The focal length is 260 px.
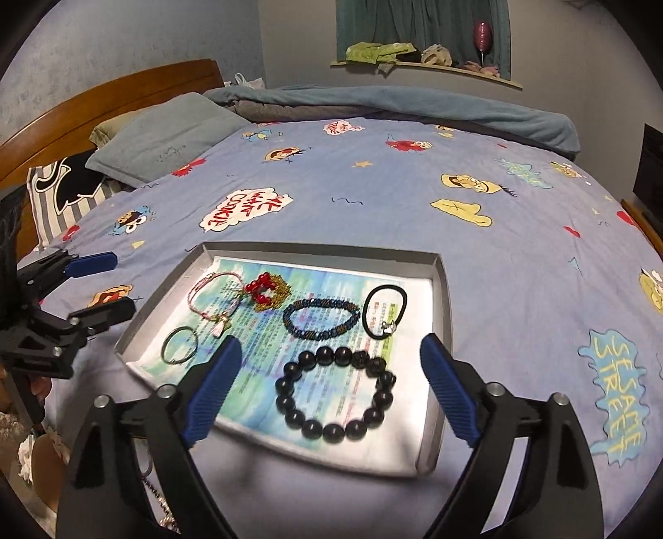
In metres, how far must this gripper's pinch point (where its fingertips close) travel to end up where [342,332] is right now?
0.09

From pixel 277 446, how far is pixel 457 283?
22.4 centimetres

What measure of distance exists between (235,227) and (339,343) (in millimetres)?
263

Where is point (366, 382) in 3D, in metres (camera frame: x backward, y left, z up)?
(-0.180, -0.029, -0.085)

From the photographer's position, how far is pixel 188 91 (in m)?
1.09

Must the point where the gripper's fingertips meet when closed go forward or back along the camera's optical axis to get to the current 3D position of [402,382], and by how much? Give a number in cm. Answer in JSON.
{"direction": "forward", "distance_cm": 4.5}

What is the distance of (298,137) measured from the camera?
757 mm

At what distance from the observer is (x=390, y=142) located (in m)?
0.66

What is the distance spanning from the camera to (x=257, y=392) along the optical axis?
184 millimetres

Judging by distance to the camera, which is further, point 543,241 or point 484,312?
point 543,241

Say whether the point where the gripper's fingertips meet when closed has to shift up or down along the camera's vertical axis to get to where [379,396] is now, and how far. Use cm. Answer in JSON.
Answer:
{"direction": "down", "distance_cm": 5.1}

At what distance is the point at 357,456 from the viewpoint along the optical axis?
0.14 metres

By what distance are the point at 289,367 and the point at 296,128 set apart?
0.92 m

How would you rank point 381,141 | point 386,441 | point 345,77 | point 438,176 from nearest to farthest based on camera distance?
point 386,441
point 438,176
point 381,141
point 345,77

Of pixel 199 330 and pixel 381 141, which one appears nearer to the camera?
pixel 199 330

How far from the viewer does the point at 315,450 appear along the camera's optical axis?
141mm

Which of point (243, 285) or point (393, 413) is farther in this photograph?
point (243, 285)

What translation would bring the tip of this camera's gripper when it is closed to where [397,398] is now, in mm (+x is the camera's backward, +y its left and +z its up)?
(-36, -50, -56)

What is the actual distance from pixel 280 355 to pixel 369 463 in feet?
0.38

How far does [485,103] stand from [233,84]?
169.6cm

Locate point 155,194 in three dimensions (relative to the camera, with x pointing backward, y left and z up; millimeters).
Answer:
(-534, 451, 202)

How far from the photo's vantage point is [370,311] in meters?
0.23

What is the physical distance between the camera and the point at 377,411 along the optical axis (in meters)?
0.15

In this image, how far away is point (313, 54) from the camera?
5.287 feet

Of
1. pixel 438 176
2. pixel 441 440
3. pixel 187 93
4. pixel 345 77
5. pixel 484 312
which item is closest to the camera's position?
pixel 441 440

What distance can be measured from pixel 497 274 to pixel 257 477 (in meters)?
0.30

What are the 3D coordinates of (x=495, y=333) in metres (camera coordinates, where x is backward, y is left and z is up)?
(-0.192, -0.154, -0.056)
